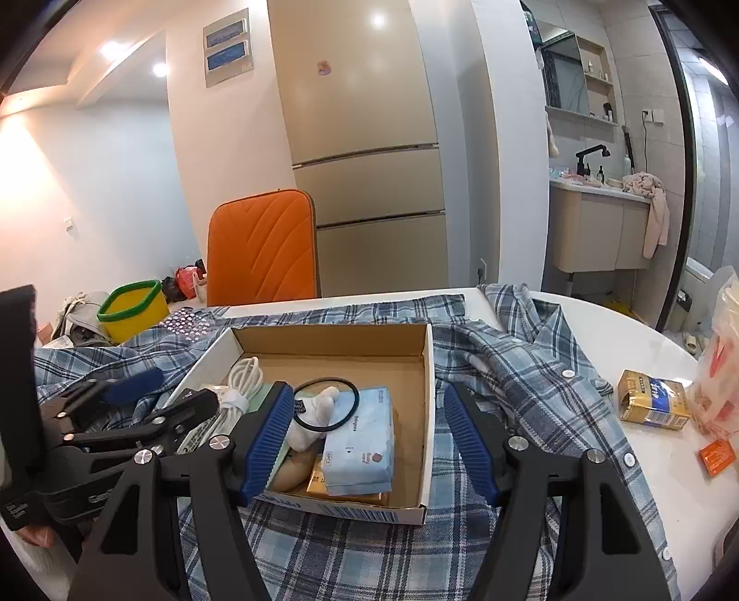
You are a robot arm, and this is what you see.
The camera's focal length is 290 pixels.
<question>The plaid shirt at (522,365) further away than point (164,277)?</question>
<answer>No</answer>
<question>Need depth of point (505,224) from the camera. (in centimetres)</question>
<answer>101.9 centimetres</answer>
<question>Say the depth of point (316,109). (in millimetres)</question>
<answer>777 millimetres</answer>
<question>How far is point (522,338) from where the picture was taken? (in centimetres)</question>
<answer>28.9 centimetres</answer>
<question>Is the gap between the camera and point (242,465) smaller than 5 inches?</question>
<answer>Yes</answer>
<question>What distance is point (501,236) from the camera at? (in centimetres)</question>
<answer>104.8 centimetres</answer>
